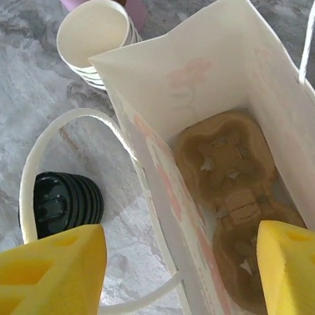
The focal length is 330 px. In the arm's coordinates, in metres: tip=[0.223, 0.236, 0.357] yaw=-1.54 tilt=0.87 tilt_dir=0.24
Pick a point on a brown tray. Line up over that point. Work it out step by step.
Brown tray: at (231, 182)
Where the gripper would land: (247, 248)
Error right in the image ≈ -0.012 m
Error up in the image ≈ 0.075 m
Image right, in the arm's axes = (cos(yaw), sin(yaw)) = (cos(-1.54), sin(-1.54)) = (0.031, -1.000)
Image up, in the arm's axes = (-sin(yaw), cos(yaw)) = (1.000, 0.031)
Move = error right × image right + error up × image up = -0.012 × (0.031, -1.000) + 0.075 × (1.000, 0.031) = (0.075, 0.014) m
New position = tip + move = (0.223, 0.236) + (0.075, 0.014) = (0.298, 0.250) m
Distance to move = √(0.075² + 0.014²) = 0.076 m
Lined up before moving (within 0.02 m)? 0.076 ≥ 0.02, so no
